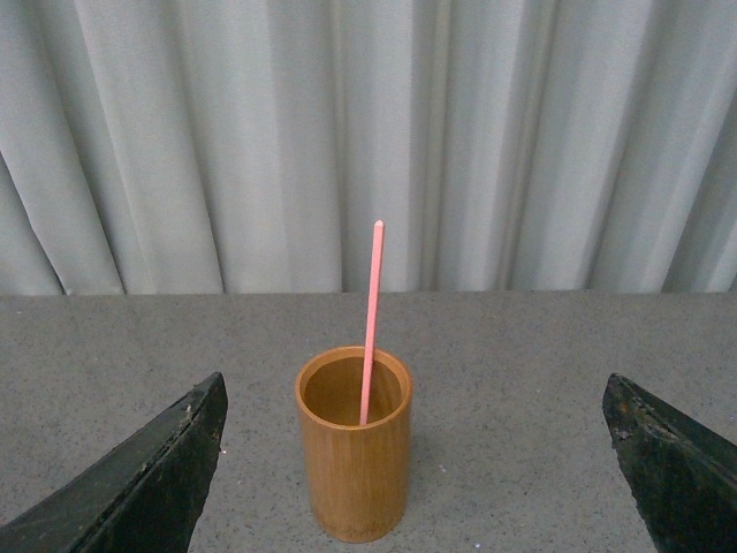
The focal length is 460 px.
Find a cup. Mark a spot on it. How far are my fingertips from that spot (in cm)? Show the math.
Where the fingertips would meet: at (405, 385), depth ≈ 10.0 cm
Cup: at (357, 466), depth ≈ 29.8 cm
Forward = object depth − fingertip depth = 29.8 − 10.0 = 19.8 cm
Right of the fingertips ≈ -1.5 cm
Down from the fingertips ≈ 9.7 cm
Total distance = √(forward² + right² + down²) = √(19.8² + (-1.5)² + 9.7²) = 22.1 cm
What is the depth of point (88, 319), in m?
0.600
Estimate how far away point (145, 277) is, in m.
0.647
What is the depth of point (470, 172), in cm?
60.5
